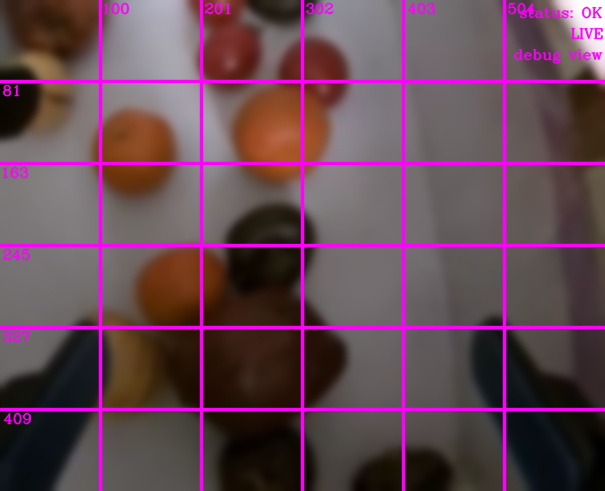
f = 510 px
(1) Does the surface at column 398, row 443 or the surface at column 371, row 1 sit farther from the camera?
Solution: The surface at column 371, row 1
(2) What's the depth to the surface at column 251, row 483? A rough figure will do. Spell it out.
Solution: Seven inches
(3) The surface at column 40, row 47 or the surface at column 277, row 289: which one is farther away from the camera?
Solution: The surface at column 40, row 47
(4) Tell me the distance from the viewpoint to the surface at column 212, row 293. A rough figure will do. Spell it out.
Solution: Eight inches
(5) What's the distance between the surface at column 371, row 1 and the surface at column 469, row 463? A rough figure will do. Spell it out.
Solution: Ten inches
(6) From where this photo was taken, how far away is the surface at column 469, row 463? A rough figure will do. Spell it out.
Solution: Eight inches
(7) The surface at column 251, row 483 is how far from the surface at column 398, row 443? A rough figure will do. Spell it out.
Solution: Three inches
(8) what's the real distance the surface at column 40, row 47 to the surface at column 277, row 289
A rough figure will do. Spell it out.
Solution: Seven inches
